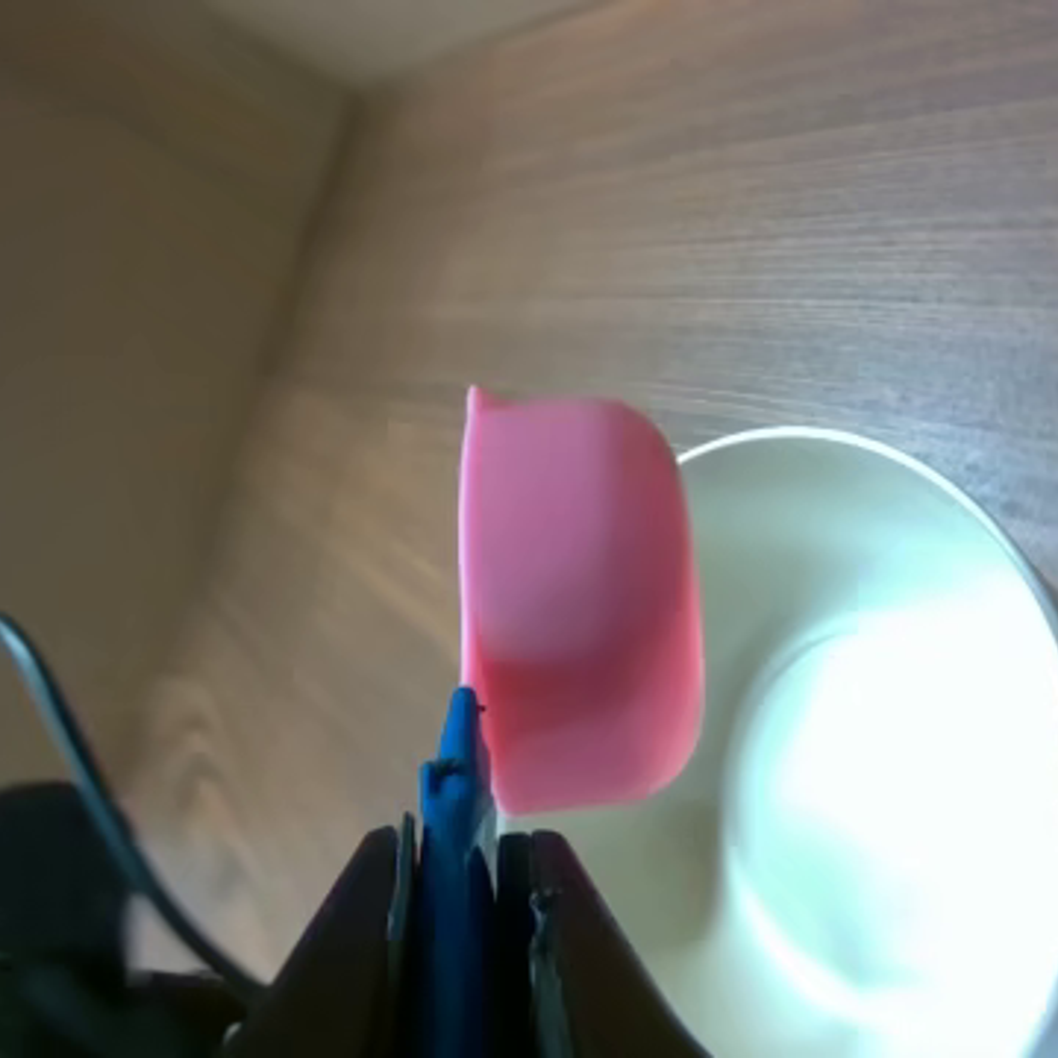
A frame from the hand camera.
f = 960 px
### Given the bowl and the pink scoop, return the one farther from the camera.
bowl

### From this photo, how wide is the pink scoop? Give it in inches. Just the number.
1.3

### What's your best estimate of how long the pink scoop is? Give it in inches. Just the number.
2.4

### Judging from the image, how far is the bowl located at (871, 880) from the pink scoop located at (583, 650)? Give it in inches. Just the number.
6.5

